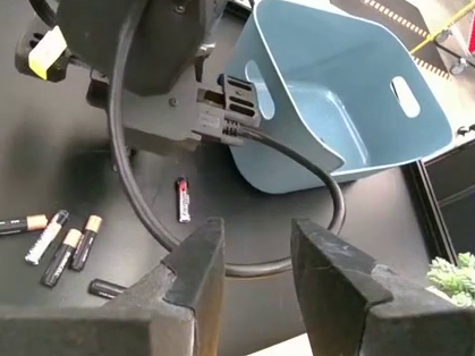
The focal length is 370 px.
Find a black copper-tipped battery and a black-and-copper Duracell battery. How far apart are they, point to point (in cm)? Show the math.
Black copper-tipped battery: at (103, 288), depth ≈ 27.4 cm
Black-and-copper Duracell battery: at (93, 225), depth ≈ 28.8 cm
Difference across the image ≈ 4.7 cm
Depth difference = 28.8 − 27.4 = 1.4 cm
Straight-line distance = √(difference across the image² + depth difference²) = √(4.7² + 1.4²) = 4.9 cm
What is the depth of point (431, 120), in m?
0.488
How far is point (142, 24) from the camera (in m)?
0.145
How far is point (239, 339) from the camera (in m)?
0.317
